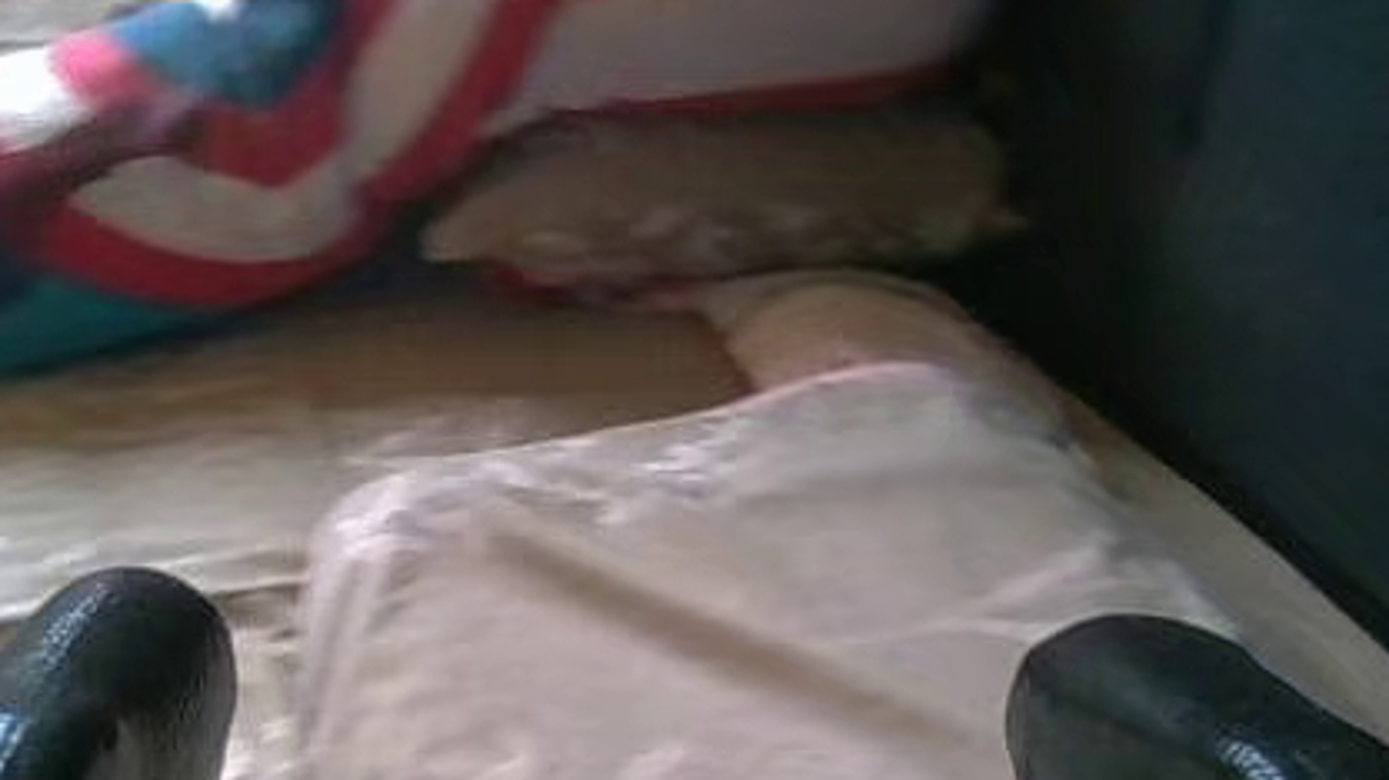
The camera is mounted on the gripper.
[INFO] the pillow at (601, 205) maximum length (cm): 38.8
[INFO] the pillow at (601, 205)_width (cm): 10.1
